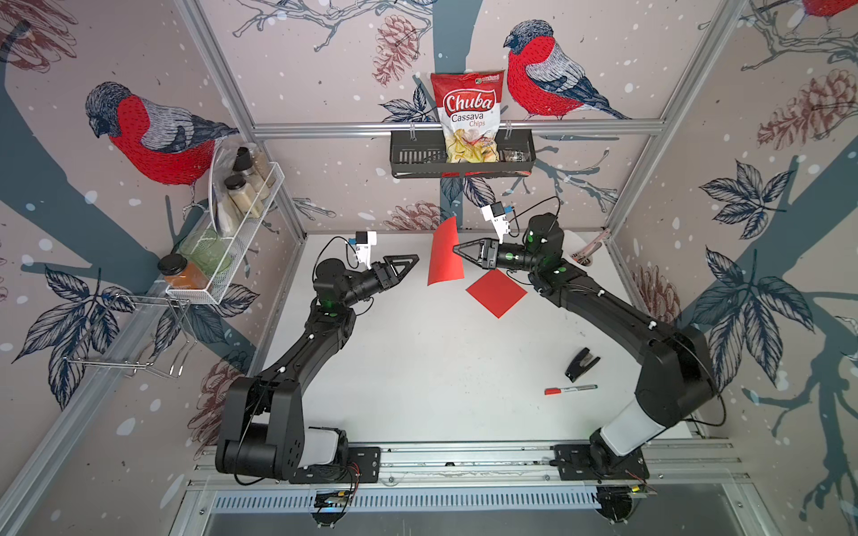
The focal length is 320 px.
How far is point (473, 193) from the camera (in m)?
1.178
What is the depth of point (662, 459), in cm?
76.4
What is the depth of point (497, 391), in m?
0.857
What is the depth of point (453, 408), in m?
0.842
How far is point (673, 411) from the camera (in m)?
0.448
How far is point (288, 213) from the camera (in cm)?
117.7
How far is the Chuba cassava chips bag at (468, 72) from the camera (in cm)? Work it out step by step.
Real size ≈ 17.9 cm
Opposite edges: (432, 73), (504, 71)
Apparent size = √((504 - 432)² + (73 - 71)²) = 72 px
Distance from the camera = focal length · real size / apparent size = 320 · 17.9 / 72 = 79.6 cm
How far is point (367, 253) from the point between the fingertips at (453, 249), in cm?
19.3
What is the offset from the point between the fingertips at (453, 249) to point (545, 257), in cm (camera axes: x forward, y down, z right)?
-10.0, 2.0, 17.7
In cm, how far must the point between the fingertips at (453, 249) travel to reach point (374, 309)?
22.5
